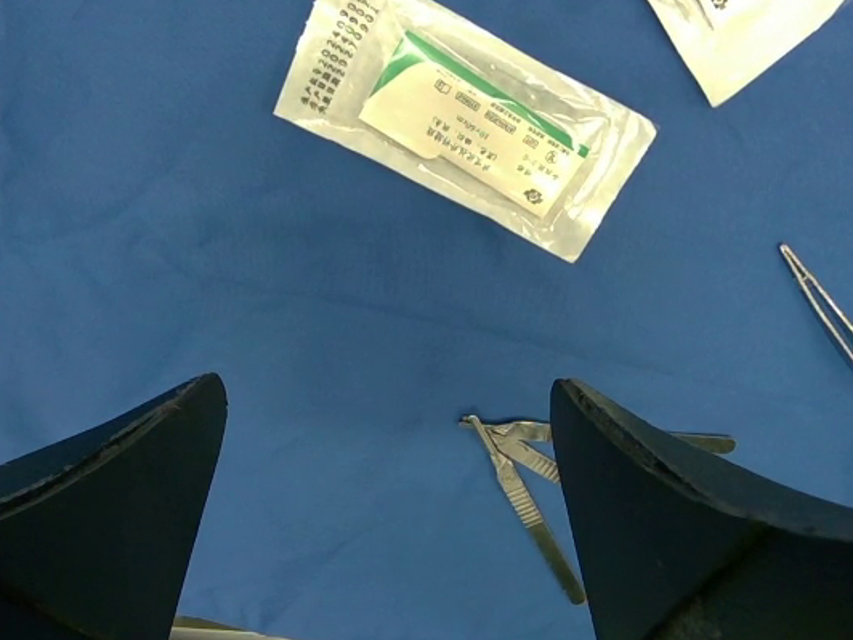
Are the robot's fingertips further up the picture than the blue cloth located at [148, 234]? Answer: no
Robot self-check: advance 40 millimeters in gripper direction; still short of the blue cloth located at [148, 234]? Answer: yes
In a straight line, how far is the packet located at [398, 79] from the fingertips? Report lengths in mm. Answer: 128 millimeters
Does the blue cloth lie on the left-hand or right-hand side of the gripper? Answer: left
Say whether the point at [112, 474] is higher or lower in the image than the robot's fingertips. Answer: lower
